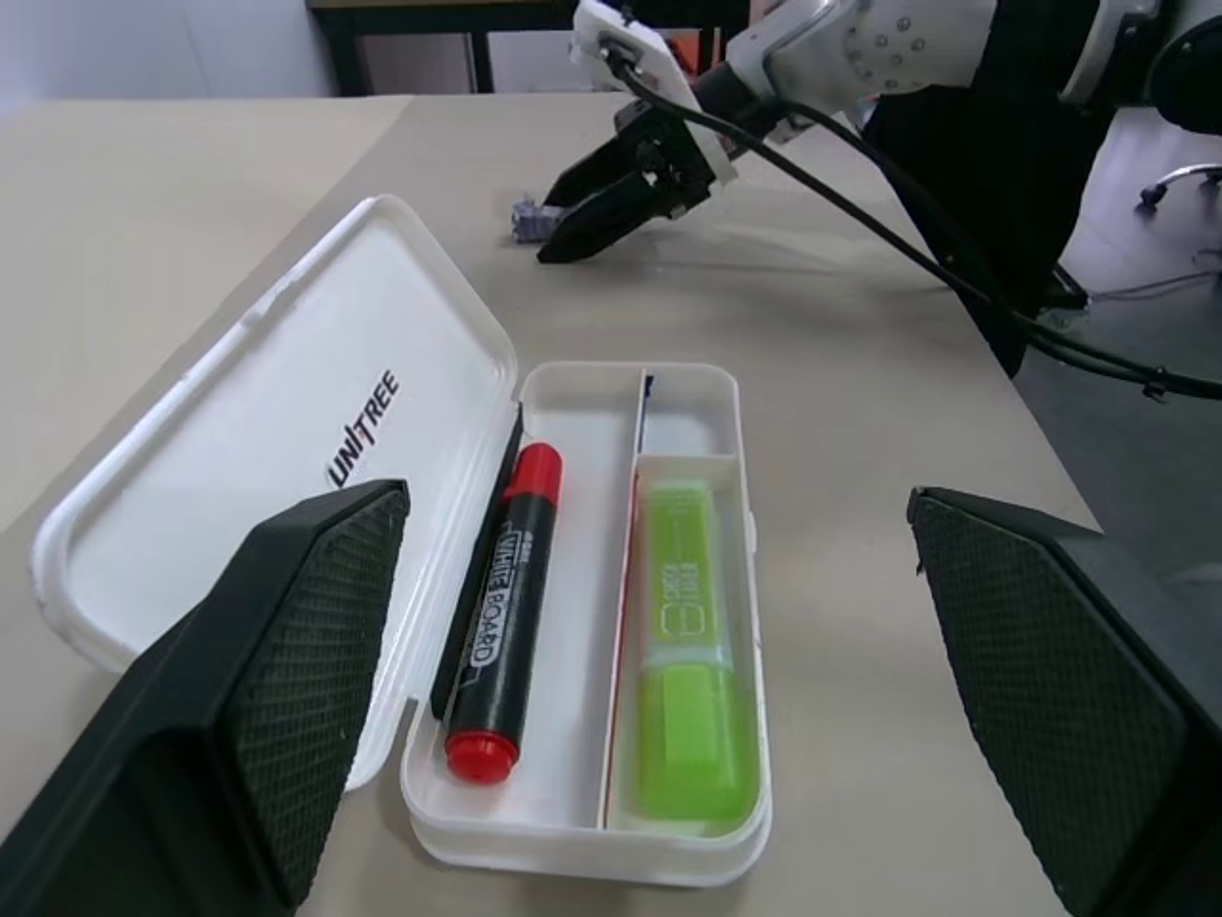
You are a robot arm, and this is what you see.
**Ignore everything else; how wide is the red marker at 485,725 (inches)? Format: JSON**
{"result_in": 0.6}

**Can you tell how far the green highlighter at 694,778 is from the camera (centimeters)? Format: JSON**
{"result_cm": 17.1}

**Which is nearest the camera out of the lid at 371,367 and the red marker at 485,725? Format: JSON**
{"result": "red marker"}

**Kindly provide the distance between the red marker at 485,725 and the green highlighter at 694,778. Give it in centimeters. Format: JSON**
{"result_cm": 4.9}

